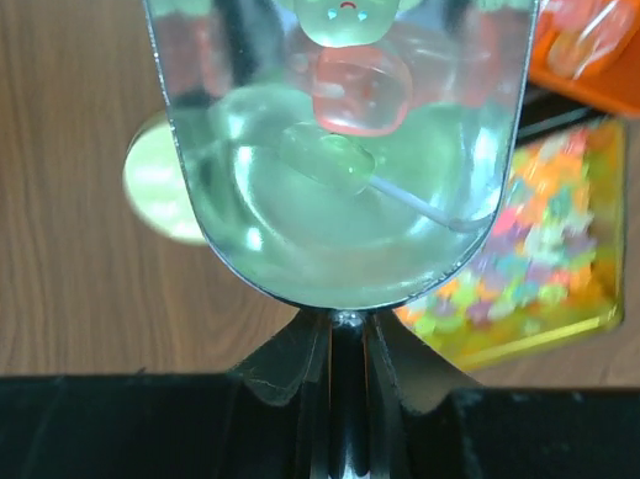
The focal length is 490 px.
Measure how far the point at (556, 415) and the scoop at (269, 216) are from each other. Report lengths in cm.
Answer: 7.5
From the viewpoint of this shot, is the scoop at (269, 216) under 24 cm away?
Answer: yes
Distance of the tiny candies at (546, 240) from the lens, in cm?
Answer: 32.0
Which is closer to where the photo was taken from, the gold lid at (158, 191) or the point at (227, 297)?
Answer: gold lid at (158, 191)
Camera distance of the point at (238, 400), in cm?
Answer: 3.5
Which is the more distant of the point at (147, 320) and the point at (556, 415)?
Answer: point at (147, 320)
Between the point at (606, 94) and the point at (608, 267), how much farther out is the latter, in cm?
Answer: 8.8
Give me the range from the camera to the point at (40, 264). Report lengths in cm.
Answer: 33.3
